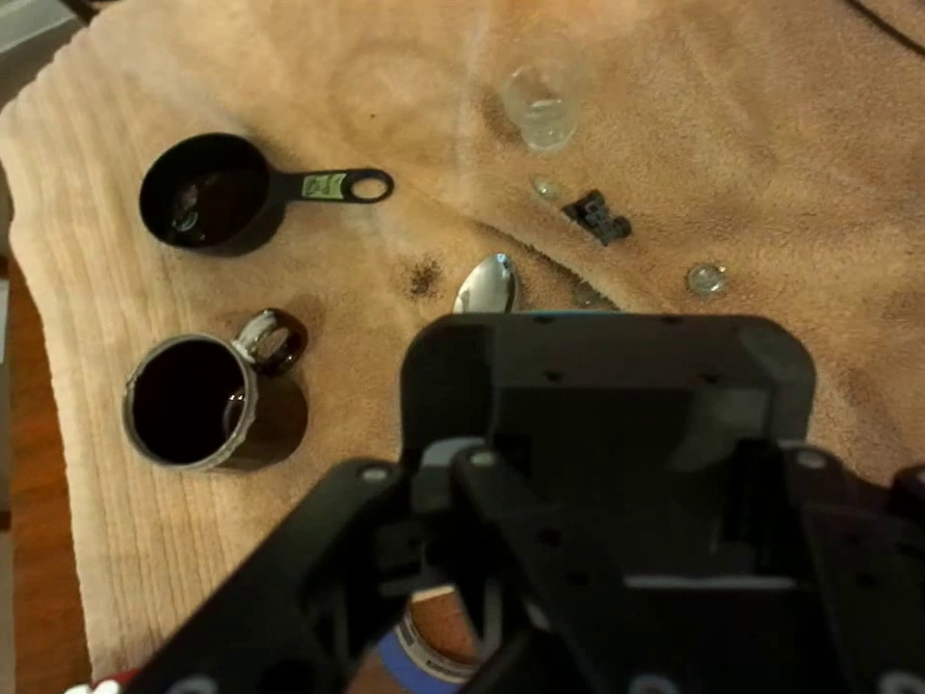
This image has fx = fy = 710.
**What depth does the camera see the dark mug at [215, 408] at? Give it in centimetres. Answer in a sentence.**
In camera coordinates, the dark mug at [215, 408] has a depth of 43.0 centimetres.

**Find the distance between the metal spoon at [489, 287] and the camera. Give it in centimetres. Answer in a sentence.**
The metal spoon at [489, 287] sits 43.0 centimetres from the camera.

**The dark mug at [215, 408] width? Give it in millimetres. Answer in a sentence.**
The width across the dark mug at [215, 408] works out to 96 millimetres.

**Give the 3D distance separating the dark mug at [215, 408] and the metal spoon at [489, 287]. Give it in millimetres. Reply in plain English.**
Straight-line distance, the dark mug at [215, 408] to the metal spoon at [489, 287]: 182 millimetres.

